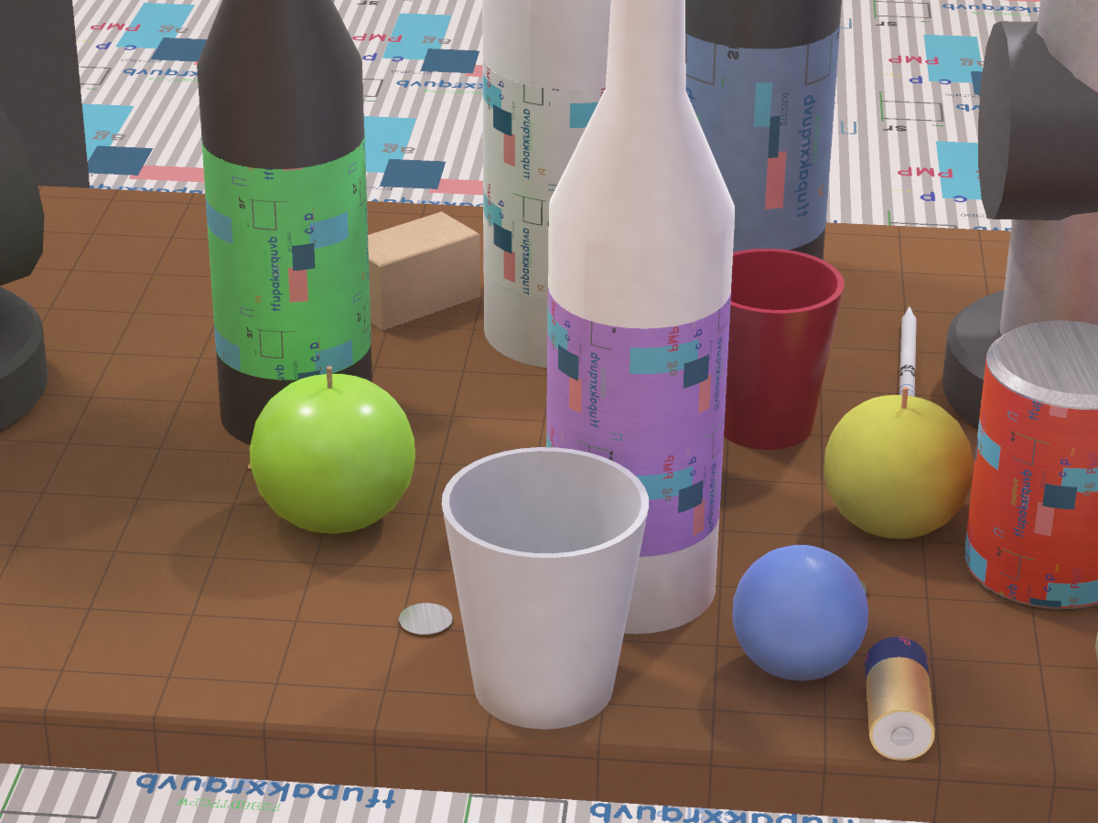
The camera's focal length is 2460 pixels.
Operator: Judge whether the cup at pixel x=778, y=345 lies more than 0.7 m away from the camera.
Robot: yes
Operator: Now find how far the ball at pixel x=800, y=613 is from point x=553, y=452.
Robot: 0.121 m
Operator: Camera distance of point x=797, y=334?
Robot: 1.159 m
